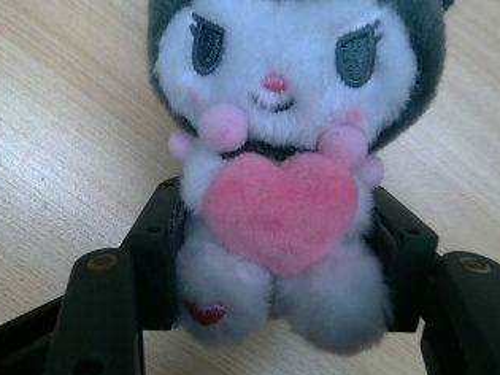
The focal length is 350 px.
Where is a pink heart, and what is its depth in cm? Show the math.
Position in the image: (278, 208)
Endpoints: (220, 173), (341, 236)
Apparent span = √((341 − 220)² + (236 − 173)²) = 136 px
Physical span ≈ 2.4 cm
Distance = focal length × physical span / apparent span = 350 × 2.4 / 136 = 6.2 cm
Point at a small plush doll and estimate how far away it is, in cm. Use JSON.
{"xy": [297, 80], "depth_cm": 5.9}
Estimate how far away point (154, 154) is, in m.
0.121
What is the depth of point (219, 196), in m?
0.061
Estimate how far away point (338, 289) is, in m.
0.064
